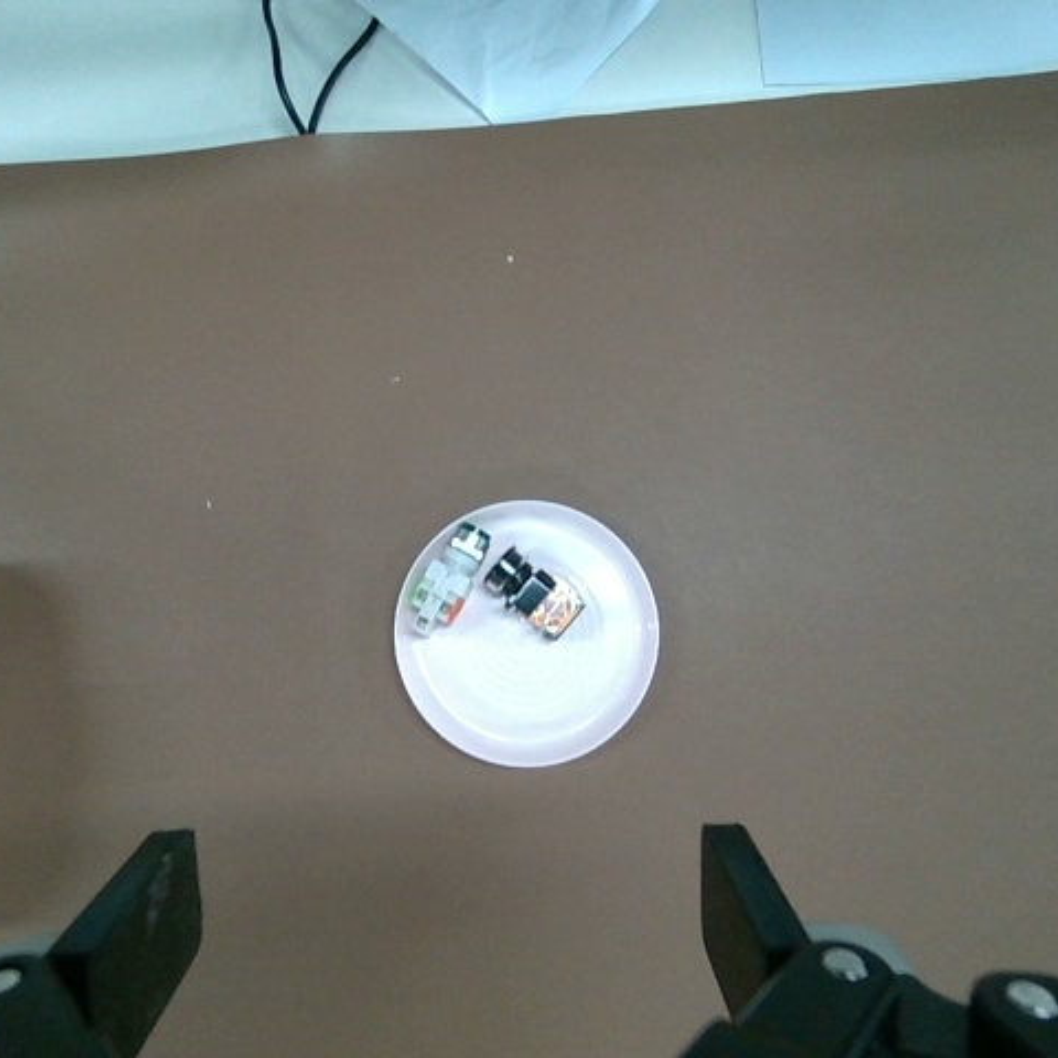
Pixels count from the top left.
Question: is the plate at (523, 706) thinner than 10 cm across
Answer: nope

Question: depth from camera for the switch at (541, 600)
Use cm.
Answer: about 59.4 cm

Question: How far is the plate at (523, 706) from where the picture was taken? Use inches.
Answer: about 23.7 in

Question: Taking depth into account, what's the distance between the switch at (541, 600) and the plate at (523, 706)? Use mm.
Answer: about 76 mm

